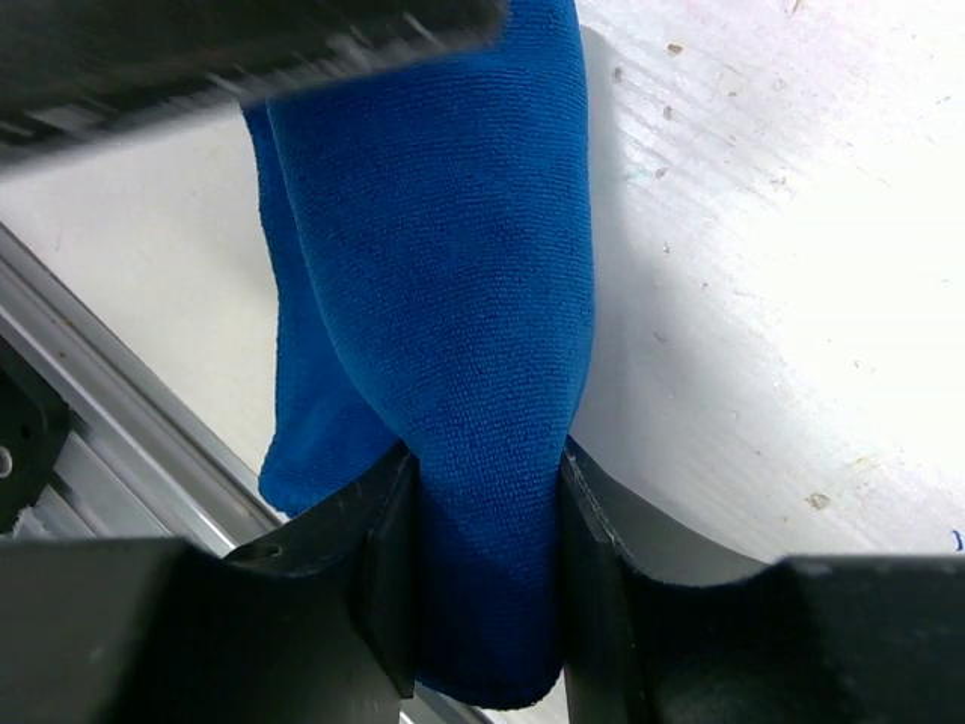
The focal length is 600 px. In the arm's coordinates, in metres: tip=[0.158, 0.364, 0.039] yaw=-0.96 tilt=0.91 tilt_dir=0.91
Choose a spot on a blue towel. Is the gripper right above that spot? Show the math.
Blue towel: pixel (427, 199)
Spot straight below the gripper: (525, 429)
Gap right in the image ≈ 0.001 m
Gap up in the image ≈ 0.052 m
Image right, in the arm's axes = (cos(yaw), sin(yaw)) = (cos(-0.96), sin(-0.96)) = (0.574, -0.819)
Image up, in the arm's axes = (-sin(yaw), cos(yaw)) = (0.819, 0.574)
Move = gap right × image right + gap up × image up = 0.001 × (0.574, -0.819) + 0.052 × (0.819, 0.574) = (0.043, 0.029) m
New position = tip + move = (0.158, 0.364) + (0.043, 0.029) = (0.201, 0.393) m
Length of the move = √(0.043² + 0.029²) = 0.052 m
Lined up (within 0.02 m)? 0.052 ≥ 0.02, so no
